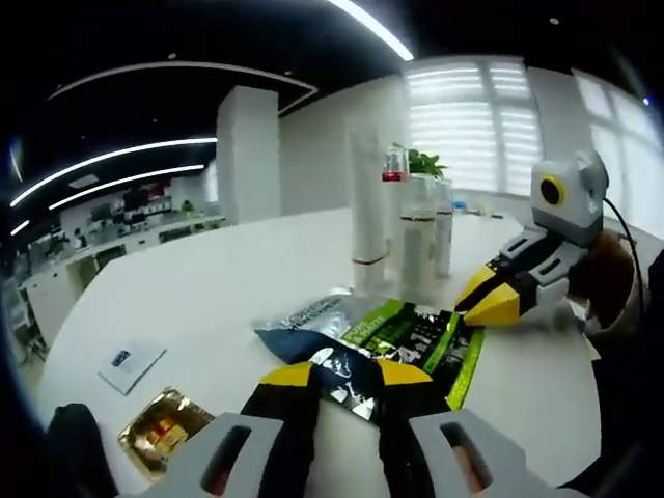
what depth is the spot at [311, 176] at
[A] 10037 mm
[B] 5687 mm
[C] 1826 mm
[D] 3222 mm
[D] 3222 mm

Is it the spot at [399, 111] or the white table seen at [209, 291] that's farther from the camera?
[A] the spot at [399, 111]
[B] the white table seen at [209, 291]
[A] the spot at [399, 111]

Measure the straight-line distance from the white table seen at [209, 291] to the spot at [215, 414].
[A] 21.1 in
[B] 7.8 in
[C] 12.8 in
[B] 7.8 in

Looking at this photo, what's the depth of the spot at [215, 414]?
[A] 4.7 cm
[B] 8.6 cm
[B] 8.6 cm

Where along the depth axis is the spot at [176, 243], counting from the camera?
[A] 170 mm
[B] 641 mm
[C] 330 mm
[B] 641 mm

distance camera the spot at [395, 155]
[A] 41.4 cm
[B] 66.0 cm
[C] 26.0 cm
[C] 26.0 cm

